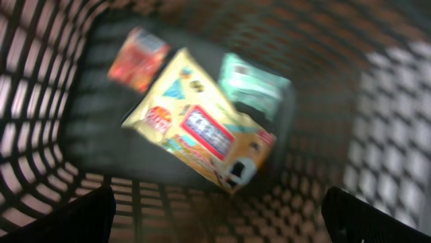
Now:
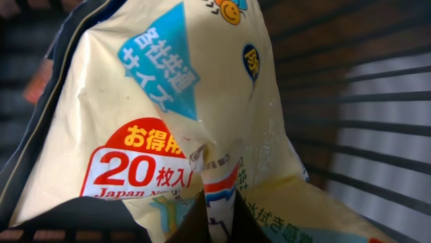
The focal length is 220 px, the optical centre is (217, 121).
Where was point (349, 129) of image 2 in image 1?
[366, 95]
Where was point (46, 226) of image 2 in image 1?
[119, 177]
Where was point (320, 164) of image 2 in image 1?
[342, 129]
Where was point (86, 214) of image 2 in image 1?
[147, 171]
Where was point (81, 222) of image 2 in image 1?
[144, 177]
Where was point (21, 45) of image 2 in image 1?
[105, 37]
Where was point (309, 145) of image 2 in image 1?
[332, 115]
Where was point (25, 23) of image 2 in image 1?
[109, 21]
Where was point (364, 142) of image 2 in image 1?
[380, 104]
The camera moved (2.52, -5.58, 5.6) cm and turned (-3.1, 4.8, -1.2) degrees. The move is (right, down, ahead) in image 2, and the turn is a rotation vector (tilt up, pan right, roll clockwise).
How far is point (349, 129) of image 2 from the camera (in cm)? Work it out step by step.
In image 1: (366, 95)
Lens distortion: small
Corrected for the turn = (366, 95) rotated by (3.1, -4.8, 1.2) degrees = (342, 87)
Shift in y = 87 - 129 = -42 px
Pixels from centre = 87 - 121 = -34 px
Depth = (focal length × move down - pixels from centre × move ahead) / shift = (220 × (-5.58) - (-34) × 5.6) / (-42) = (-1227.6 - (-190.4)) / (-42) = -1037.2 / (-42) = 24.7 cm
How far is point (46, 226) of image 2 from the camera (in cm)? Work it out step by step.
In image 1: (119, 177)
Lens distortion: small
Corrected for the turn = (119, 177) rotated by (3.1, -4.8, 1.2) degrees = (96, 164)
Shift in y = 164 - 226 = -62 px
Pixels from centre = 164 - 121 = 43 px
Depth = (focal length × move down - pixels from centre × move ahead) / shift = (220 × (-5.58) - 43 × 5.6) / (-62) = (-1227.6 - 240.8) / (-62) = -1468.4 / (-62) = 23.7 cm
